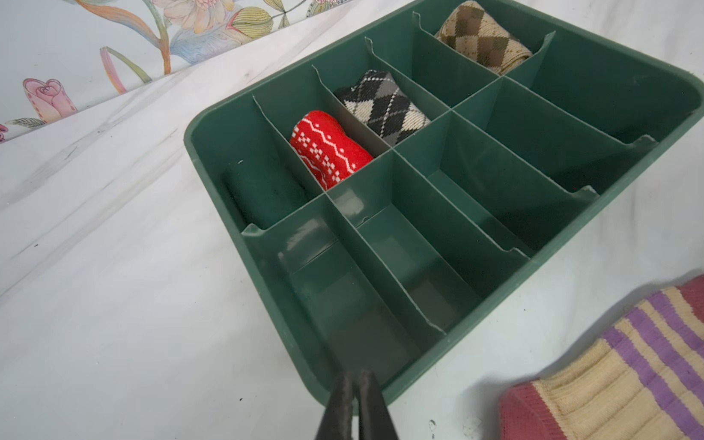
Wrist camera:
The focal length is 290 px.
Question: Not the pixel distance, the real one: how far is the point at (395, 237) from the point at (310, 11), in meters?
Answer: 0.46 m

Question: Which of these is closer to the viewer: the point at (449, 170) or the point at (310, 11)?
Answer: the point at (449, 170)

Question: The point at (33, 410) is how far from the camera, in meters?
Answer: 0.22 m

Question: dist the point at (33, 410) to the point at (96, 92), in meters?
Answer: 0.42 m

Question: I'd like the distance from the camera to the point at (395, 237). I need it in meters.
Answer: 0.25 m

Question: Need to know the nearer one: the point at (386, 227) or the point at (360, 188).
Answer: the point at (360, 188)

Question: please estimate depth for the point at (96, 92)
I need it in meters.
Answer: 0.45 m

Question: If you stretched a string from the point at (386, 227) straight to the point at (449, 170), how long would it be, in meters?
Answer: 0.08 m

